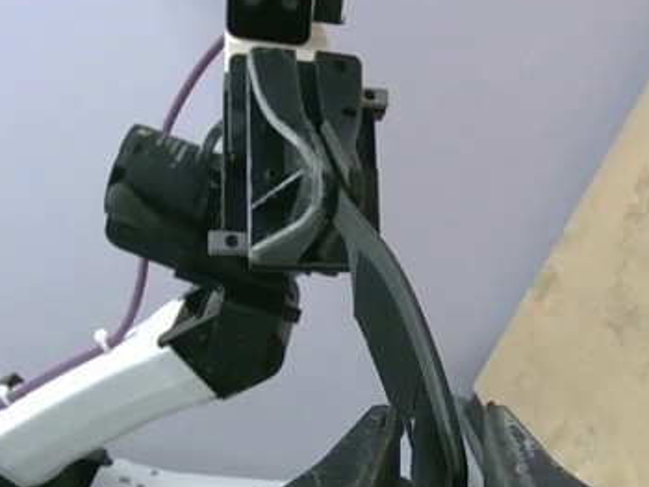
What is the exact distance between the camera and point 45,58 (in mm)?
770

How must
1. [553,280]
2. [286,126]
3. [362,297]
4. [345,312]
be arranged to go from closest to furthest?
[362,297]
[286,126]
[553,280]
[345,312]

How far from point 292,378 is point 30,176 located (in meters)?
0.343

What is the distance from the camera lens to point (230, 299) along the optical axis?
1.431 feet

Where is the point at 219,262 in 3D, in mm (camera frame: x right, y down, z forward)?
(-58, 11, 429)

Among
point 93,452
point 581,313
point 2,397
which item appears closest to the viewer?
point 2,397

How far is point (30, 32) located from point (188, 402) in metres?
0.450

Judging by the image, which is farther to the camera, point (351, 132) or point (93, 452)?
point (93, 452)

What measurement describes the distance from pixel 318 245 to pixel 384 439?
19.4 cm

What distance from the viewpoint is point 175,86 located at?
30.66 inches

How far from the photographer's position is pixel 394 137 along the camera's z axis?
0.799 metres

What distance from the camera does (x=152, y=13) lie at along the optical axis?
76.4 centimetres

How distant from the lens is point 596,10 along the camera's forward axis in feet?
2.531

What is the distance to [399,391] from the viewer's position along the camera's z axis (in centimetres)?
17.7

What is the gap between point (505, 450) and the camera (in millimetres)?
108

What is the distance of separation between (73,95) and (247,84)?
18.83 inches

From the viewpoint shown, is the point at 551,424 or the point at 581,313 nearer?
the point at 551,424

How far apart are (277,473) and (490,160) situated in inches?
17.93

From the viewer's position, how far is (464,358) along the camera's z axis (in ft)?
2.810

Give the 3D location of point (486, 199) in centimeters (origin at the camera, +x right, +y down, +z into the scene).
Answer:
(18.2, -5.0, 81.4)

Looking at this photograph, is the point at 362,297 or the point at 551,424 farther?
the point at 551,424

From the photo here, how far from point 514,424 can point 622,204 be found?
2.091ft

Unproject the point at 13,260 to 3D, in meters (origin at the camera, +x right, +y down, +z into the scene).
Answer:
(-0.315, 0.020, 0.810)
